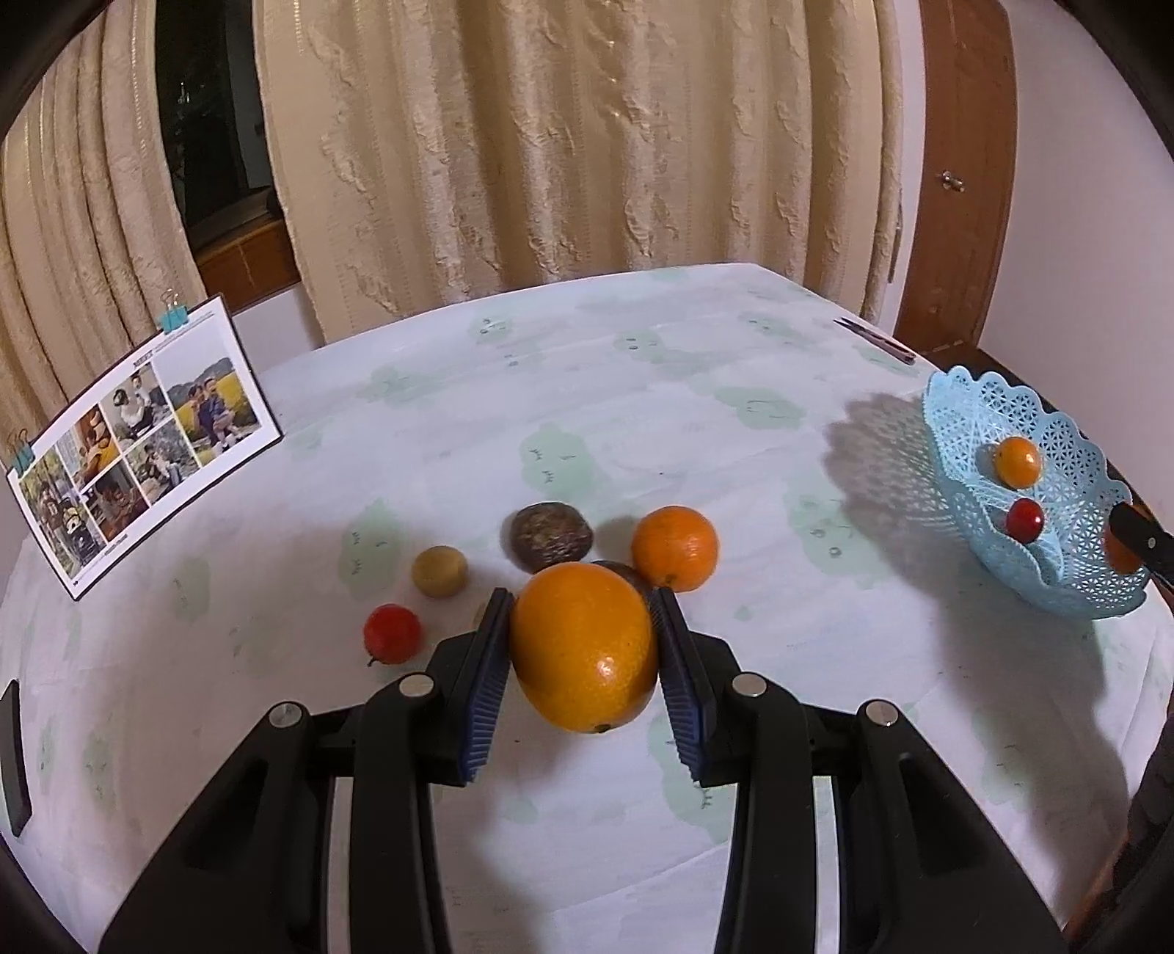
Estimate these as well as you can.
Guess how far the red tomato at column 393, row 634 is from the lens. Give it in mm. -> 176mm
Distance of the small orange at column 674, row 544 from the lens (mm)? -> 183mm
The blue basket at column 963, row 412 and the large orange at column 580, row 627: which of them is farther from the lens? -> the blue basket
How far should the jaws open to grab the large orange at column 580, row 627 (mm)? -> 34mm
